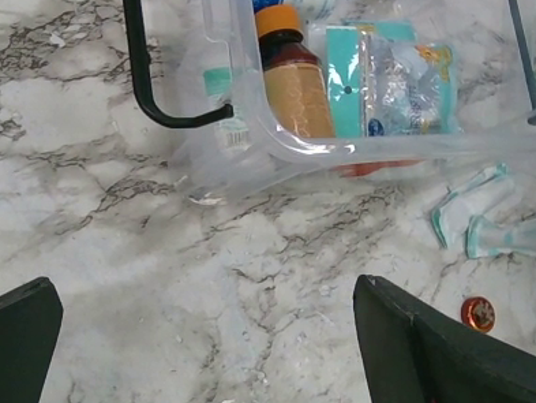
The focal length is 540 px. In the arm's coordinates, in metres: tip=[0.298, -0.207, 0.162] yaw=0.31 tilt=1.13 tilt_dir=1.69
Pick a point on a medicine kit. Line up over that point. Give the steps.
Medicine kit: at (442, 2)
Spot straight below the gripper: (108, 313)
Error right in the image: about 0.250 m
Error up in the image: about 0.246 m
Image right, in the arm's axes = (cos(yaw), sin(yaw)) = (cos(0.31), sin(0.31)) = (0.952, 0.305)
Image up, in the arm's axes = (-sin(yaw), cos(yaw)) = (-0.305, 0.952)
Move = error right * image right + error up * image up = 0.250 * (0.952, 0.305) + 0.246 * (-0.305, 0.952) = (0.163, 0.310) m
New position = tip + move = (0.298, -0.207) + (0.163, 0.310) = (0.461, 0.103) m
Length of the move = sqrt(0.163^2 + 0.310^2) = 0.350 m
Lined up to begin with (within 0.02 m)? 0.350 >= 0.02, so no
